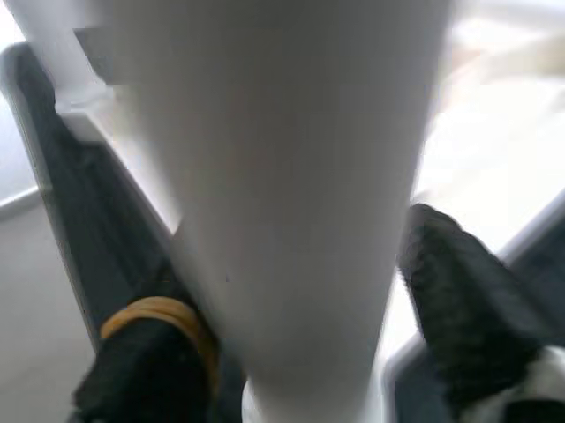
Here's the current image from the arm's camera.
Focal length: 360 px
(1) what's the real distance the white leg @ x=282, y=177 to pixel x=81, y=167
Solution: 31cm
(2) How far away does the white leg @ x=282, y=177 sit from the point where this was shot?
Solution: 6cm
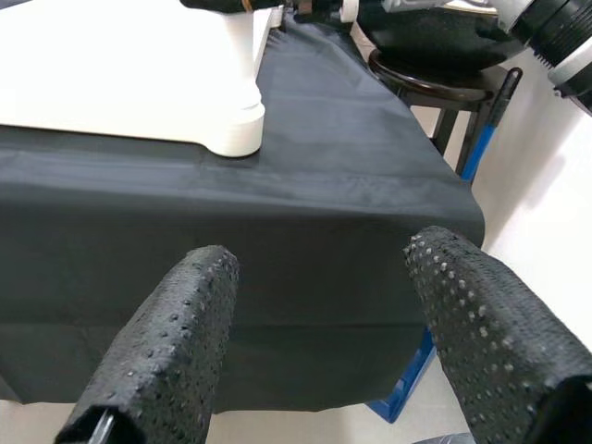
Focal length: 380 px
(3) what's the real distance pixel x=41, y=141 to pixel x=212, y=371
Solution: 37cm
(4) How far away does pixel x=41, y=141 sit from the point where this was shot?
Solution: 35cm
